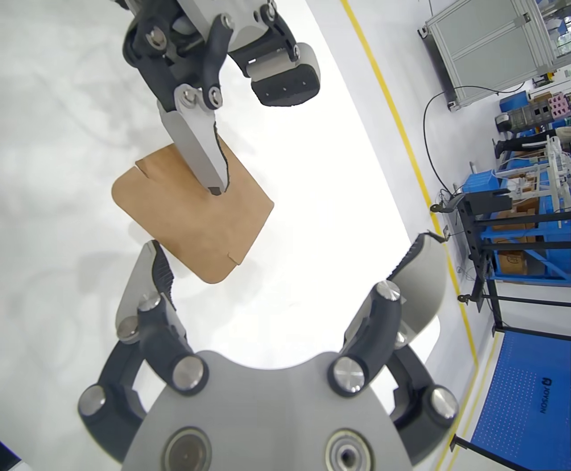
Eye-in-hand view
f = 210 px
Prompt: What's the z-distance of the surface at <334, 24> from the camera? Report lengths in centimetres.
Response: 140.1cm.

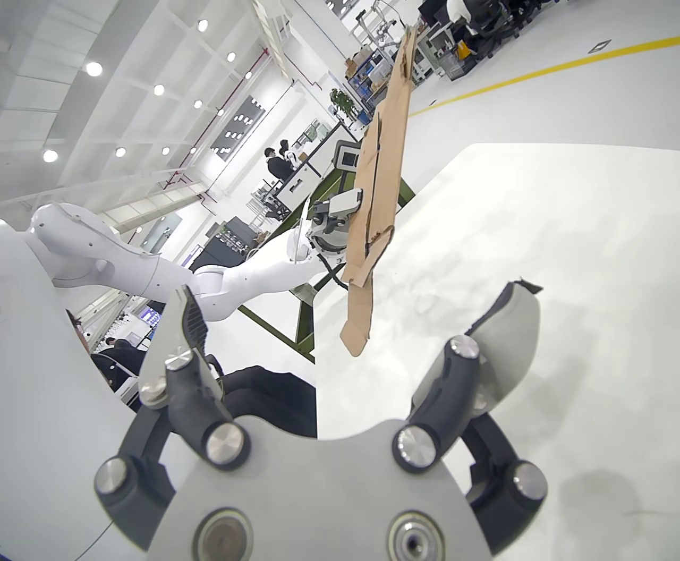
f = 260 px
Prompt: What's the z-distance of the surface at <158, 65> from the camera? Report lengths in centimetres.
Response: 410.5cm.

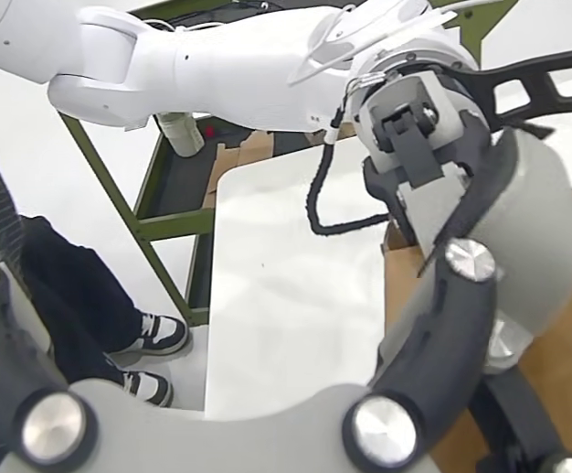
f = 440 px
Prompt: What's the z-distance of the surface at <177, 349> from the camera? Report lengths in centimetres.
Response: 117.4cm.

